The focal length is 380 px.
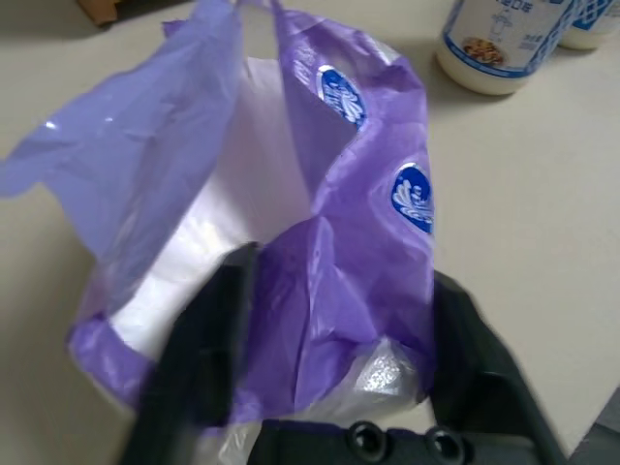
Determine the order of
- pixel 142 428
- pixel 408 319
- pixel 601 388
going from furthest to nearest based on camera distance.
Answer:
pixel 601 388 > pixel 408 319 > pixel 142 428

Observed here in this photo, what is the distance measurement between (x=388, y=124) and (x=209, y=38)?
61 mm

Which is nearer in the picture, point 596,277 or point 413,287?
point 413,287

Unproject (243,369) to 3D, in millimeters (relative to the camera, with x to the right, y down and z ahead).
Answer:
(-14, 29, 81)

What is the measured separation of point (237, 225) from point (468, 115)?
0.155 meters

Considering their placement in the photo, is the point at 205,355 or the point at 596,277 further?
the point at 596,277

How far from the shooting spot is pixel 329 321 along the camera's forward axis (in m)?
0.084

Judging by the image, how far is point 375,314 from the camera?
0.297ft

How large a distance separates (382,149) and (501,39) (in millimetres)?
129

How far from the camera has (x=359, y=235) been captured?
0.314 ft

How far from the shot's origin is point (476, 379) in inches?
2.89

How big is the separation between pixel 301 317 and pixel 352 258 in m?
0.021

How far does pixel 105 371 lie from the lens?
0.255 feet

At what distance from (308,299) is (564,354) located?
12.3 centimetres

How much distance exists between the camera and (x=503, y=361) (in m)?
0.075

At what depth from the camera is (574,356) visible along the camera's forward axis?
148 millimetres

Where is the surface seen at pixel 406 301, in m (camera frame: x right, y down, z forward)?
(0.023, 0.016, 0.090)

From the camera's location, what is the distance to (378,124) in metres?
0.115

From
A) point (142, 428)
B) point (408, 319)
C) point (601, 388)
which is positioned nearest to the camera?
point (142, 428)

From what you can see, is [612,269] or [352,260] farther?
[612,269]

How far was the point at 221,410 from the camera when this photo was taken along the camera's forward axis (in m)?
0.075

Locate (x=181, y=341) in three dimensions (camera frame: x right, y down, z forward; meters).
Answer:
(-0.024, 0.020, 0.072)

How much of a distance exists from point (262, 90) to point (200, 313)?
0.252 ft
